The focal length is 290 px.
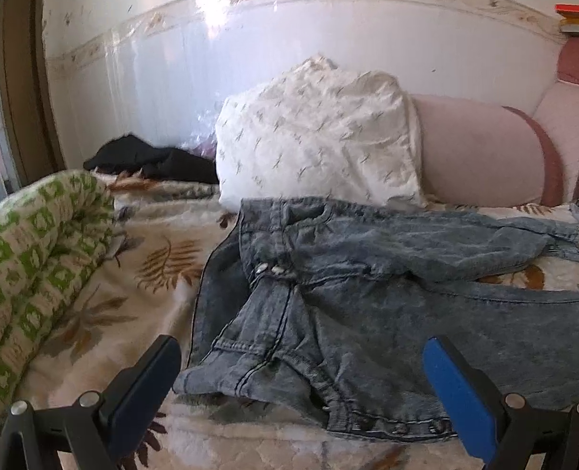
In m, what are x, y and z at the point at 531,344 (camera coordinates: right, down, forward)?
(0.272, 0.120, 0.227)

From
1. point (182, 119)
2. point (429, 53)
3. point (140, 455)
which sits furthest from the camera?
point (182, 119)

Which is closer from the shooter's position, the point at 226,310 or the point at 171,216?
the point at 226,310

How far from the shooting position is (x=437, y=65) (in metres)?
0.672

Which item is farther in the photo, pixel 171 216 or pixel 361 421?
pixel 171 216

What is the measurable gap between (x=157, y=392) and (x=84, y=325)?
0.321 meters

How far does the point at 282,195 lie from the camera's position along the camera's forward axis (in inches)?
19.57

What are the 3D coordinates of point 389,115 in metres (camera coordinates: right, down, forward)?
(0.191, -0.236, 0.512)

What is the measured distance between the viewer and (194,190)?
0.589 metres

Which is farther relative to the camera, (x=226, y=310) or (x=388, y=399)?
(x=226, y=310)

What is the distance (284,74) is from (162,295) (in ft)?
1.658

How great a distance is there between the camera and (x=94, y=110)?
88.3cm

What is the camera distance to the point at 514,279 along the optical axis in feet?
1.065

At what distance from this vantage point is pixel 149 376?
7.8cm

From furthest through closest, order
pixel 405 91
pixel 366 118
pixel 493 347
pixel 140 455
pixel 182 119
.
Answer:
pixel 182 119 → pixel 405 91 → pixel 366 118 → pixel 493 347 → pixel 140 455

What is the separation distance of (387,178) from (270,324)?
32.3cm

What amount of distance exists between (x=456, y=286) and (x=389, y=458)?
22.7 centimetres

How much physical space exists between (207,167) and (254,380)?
50.9 centimetres

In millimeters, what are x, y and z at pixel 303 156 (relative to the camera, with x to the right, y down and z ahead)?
(22, -134, 484)

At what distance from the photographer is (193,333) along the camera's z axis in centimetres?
29.7

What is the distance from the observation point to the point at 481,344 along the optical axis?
9.76 inches

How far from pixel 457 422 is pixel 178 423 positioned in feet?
0.752

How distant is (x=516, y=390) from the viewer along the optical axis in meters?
0.188
